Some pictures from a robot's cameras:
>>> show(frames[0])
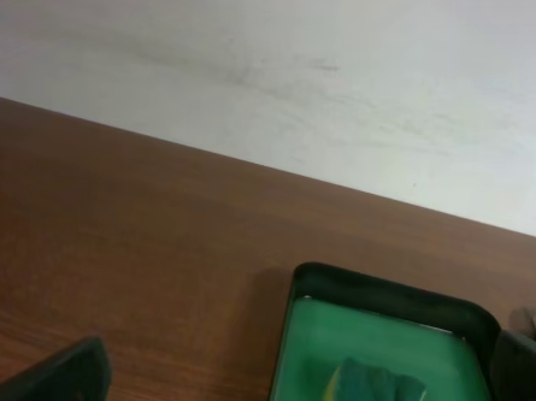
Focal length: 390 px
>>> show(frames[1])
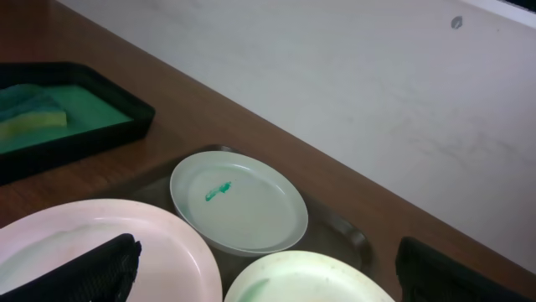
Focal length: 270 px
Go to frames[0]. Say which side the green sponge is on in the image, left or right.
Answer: right
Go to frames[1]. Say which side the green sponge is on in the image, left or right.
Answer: left
